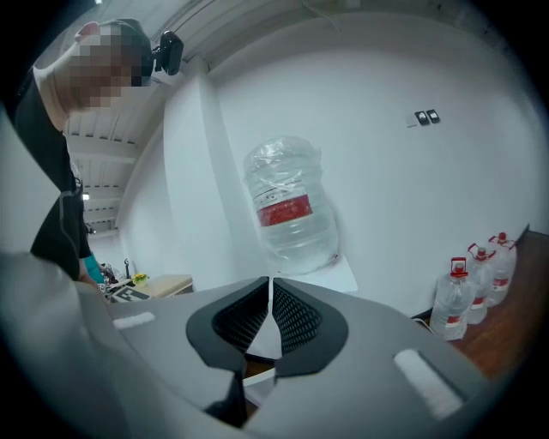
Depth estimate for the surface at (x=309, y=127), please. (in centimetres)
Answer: 68.4 centimetres
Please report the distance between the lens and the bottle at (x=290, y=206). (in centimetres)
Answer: 37.3 centimetres
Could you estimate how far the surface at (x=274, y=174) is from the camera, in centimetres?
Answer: 37.9 centimetres
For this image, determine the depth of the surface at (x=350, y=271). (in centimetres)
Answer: 37.4 centimetres
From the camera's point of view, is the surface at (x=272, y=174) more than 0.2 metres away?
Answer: yes
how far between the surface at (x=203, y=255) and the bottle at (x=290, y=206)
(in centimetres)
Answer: 70.8 centimetres
